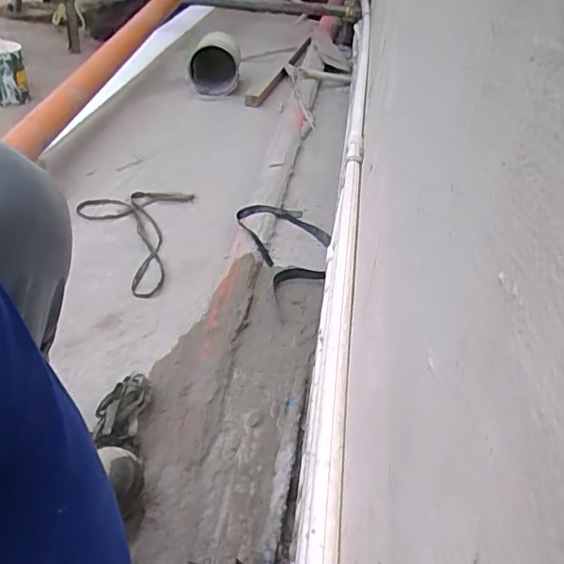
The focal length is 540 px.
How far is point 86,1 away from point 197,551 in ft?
8.420

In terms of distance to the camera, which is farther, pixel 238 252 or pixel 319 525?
pixel 238 252

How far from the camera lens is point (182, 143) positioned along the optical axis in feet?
5.027

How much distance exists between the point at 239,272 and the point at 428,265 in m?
0.415

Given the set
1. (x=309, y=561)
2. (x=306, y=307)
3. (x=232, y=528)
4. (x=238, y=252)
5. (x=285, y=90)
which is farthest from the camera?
(x=285, y=90)

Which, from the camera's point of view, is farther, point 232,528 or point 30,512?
point 232,528

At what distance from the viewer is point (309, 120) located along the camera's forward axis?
1579 mm

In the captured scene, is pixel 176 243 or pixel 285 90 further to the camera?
pixel 285 90

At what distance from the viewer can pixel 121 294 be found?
1.024 metres

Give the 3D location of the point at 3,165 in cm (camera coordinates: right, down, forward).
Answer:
(-19.8, -8.3, 38.8)

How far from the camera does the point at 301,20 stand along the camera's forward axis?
2.303m

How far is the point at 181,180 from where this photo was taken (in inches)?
53.82

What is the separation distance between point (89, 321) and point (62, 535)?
704mm

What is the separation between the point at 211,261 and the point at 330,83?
98.2 cm

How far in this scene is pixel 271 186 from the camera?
1.350 meters

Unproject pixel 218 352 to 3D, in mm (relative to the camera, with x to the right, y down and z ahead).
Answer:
(-108, 119, 923)

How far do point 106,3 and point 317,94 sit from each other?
1.166 meters

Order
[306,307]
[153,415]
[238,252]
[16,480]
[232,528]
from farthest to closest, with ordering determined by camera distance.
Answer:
[238,252], [306,307], [153,415], [232,528], [16,480]

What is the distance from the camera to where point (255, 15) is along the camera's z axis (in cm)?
233.6

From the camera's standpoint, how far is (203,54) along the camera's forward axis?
166.7 centimetres

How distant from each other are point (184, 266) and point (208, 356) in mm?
251

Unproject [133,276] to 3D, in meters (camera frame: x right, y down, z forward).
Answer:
(-0.289, -0.010, 1.057)

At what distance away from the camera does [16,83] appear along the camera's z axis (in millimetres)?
1911
